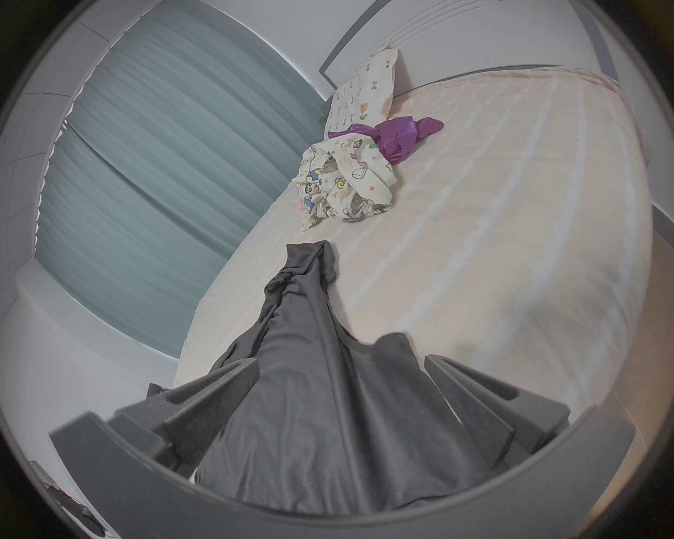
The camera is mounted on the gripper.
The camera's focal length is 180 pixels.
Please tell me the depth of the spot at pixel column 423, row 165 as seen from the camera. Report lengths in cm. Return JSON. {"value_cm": 28.8}
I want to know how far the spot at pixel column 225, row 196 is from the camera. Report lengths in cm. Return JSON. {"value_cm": 131.3}
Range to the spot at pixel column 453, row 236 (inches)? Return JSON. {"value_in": 7.1}
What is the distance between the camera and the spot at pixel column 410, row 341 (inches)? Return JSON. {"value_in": 6.1}
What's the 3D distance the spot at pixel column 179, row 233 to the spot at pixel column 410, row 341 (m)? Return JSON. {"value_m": 1.856}
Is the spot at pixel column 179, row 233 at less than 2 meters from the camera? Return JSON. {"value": true}
